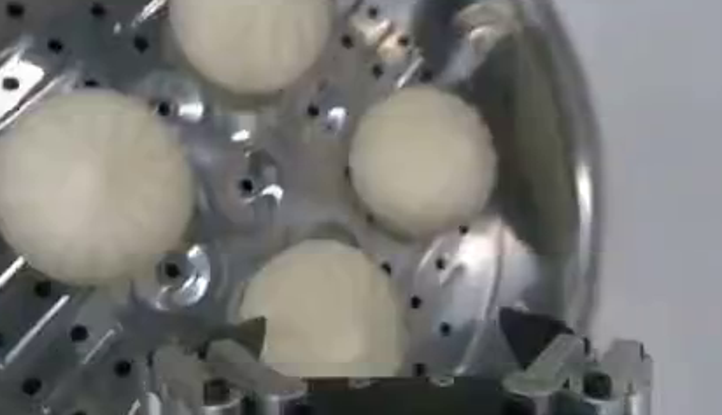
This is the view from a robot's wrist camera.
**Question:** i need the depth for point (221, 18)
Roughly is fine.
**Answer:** 24 cm

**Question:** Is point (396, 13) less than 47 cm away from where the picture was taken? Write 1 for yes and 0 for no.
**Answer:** 1

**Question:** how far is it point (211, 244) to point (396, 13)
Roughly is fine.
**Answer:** 16 cm

